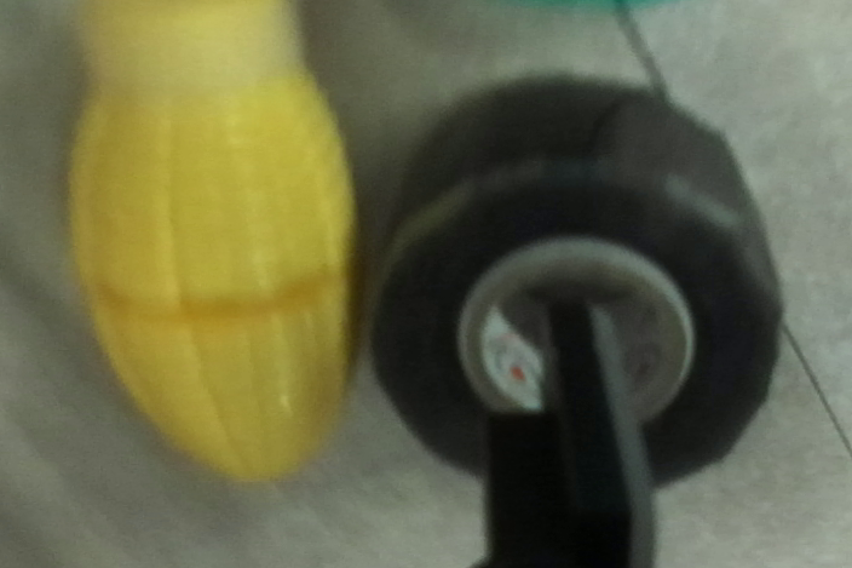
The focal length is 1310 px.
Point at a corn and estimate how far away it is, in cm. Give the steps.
Location: (216, 246)
Endpoints: (68, 224), (355, 224)
Apparent size = 355 - 68 = 287 px
Real size ≈ 3.7 cm
Depth = focal length * real size / apparent size = 1310 * 3.7 / 287 = 16.9 cm
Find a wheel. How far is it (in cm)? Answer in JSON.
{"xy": [562, 200], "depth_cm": 16.4}
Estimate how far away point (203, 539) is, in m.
0.241
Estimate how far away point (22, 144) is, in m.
0.197
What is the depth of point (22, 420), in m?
0.228
